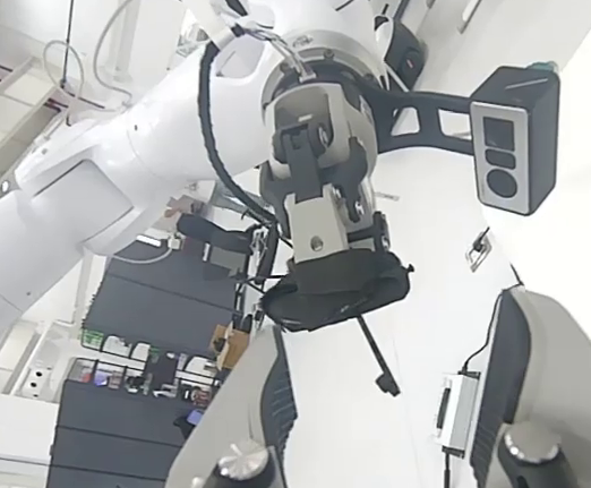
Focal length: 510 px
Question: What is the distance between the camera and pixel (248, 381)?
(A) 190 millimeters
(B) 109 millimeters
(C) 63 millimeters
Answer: B

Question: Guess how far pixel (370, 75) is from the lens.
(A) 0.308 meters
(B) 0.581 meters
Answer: A

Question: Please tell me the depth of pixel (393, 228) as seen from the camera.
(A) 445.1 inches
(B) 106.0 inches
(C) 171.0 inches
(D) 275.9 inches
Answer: B

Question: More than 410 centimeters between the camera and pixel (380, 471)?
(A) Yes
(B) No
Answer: B

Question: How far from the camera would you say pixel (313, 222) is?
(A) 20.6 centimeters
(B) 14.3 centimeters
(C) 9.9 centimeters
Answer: A

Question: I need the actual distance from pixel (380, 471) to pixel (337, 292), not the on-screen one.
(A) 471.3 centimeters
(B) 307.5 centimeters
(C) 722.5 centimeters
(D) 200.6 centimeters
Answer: D

